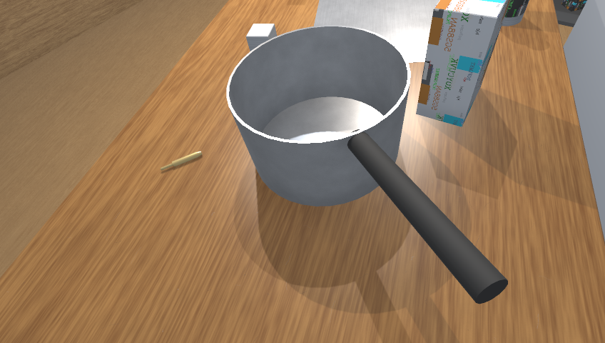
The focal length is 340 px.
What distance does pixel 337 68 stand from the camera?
47.4cm

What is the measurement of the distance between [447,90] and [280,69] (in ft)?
0.712

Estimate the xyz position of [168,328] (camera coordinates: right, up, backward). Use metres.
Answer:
(-0.135, -0.157, -0.343)

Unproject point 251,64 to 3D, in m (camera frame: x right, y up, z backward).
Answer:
(-0.063, 0.133, -0.424)

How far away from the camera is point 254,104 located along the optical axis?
0.454 m

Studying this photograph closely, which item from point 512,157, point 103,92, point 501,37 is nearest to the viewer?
point 512,157

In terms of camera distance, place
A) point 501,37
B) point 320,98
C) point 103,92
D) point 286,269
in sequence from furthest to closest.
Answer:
point 103,92 → point 501,37 → point 320,98 → point 286,269

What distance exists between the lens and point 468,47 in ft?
1.205

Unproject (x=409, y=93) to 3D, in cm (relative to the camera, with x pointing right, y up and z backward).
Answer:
(15.8, 11.4, -50.1)

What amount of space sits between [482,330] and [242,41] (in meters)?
0.589

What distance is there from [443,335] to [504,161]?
0.724 feet

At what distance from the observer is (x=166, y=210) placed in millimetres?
433

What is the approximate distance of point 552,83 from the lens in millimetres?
475

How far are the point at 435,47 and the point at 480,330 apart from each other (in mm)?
294

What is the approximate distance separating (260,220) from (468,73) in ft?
0.962

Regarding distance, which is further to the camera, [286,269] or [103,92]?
[103,92]

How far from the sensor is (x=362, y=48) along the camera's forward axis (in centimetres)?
43.2

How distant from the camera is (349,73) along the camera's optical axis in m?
0.473

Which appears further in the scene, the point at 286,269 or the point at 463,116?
the point at 463,116

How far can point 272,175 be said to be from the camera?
38.6cm

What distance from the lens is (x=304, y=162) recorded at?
0.338 meters

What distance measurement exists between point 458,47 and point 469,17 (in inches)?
1.38
